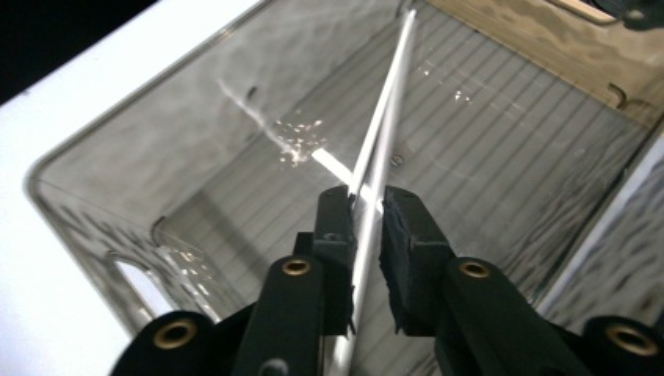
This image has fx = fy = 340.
Compute the depth of the surface at [61, 300] in camera coordinates. Report lengths in centimeters. Round it. Just the number.
18
Please estimate how far the surface at [61, 300] lies from the surface at [130, 290]. Report lengths in centimeters. Round it. Just the number.
11
what's the real distance the surface at [205, 223] to the surface at [315, 121]
Report lengths in centimeters. Round it. Just the number.
9
For my depth test, please say which of the surface at [79, 160] and the surface at [205, 223] is the farther object.
surface at [205, 223]
Is the distance from the camera to the surface at [130, 290] smaller than the distance from the camera to the surface at [315, 121]? True or false?
true
